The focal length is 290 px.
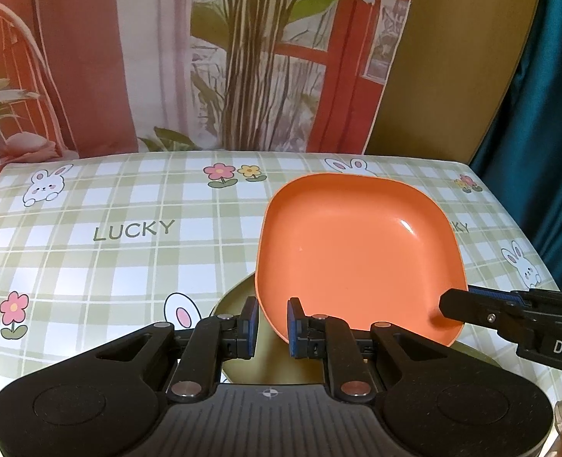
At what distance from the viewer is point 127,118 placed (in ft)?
1.24

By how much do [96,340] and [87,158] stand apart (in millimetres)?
313

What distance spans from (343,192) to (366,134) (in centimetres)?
30.6

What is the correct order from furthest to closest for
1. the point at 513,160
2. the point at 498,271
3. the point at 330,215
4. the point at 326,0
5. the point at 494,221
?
the point at 513,160
the point at 494,221
the point at 498,271
the point at 326,0
the point at 330,215

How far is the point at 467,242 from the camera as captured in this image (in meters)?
0.36

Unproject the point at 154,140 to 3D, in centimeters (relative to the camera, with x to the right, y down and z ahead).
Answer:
(-20.5, -14.5, 42.5)

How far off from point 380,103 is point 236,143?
0.25 meters

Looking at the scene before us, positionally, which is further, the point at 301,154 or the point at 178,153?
the point at 301,154

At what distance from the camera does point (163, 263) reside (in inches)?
10.53

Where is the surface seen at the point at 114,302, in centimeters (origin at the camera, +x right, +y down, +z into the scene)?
(-15.4, 6.8, 22.9)

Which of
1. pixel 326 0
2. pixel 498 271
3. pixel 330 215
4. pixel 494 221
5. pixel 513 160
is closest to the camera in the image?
pixel 330 215

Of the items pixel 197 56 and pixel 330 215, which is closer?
pixel 330 215

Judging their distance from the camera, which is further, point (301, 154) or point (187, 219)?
point (301, 154)

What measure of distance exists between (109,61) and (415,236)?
1.369 ft

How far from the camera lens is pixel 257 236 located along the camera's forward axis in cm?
31.1

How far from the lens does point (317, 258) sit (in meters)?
0.20

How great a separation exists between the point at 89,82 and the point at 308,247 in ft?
1.24

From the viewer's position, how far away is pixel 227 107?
409mm

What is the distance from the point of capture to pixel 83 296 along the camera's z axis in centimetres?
22.4

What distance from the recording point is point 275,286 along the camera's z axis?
18.3 centimetres

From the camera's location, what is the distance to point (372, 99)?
0.43m

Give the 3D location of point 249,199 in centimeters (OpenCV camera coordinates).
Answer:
(-3.8, -3.6, 34.9)

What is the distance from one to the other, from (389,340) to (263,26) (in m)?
0.38
